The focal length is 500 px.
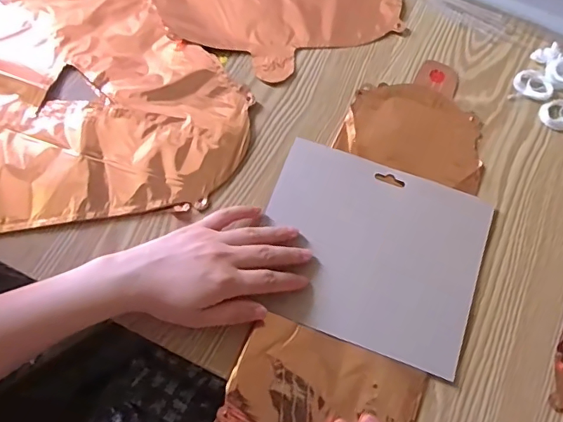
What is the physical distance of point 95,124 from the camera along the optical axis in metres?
0.475

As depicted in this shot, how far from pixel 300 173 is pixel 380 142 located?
8.3cm

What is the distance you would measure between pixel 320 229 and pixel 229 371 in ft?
0.469

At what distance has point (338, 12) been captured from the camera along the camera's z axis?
532 millimetres

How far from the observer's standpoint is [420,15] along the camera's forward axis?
1.745 feet

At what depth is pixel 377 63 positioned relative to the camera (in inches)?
20.05

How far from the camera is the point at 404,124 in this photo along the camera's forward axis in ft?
1.570

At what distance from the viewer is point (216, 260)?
0.385 meters

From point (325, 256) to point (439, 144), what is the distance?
158 mm

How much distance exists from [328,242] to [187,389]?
0.212 meters

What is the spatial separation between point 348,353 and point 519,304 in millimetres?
155

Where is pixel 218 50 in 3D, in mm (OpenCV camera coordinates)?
(-65, -165, 510)

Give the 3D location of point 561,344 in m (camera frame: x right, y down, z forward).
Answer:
(0.234, 0.111, 0.413)

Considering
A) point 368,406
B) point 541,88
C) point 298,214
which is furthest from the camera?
point 541,88

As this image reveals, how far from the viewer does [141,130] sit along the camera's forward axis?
472mm

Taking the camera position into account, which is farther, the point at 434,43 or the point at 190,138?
the point at 434,43

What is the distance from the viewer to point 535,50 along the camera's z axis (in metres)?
0.515

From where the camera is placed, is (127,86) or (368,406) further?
(127,86)

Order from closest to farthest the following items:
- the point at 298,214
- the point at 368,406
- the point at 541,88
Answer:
the point at 368,406 → the point at 298,214 → the point at 541,88

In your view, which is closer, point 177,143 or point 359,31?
point 177,143

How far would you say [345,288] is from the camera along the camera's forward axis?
424mm

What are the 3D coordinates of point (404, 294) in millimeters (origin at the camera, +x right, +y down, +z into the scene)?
(105, 71, 424)

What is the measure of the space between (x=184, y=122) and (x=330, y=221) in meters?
0.168
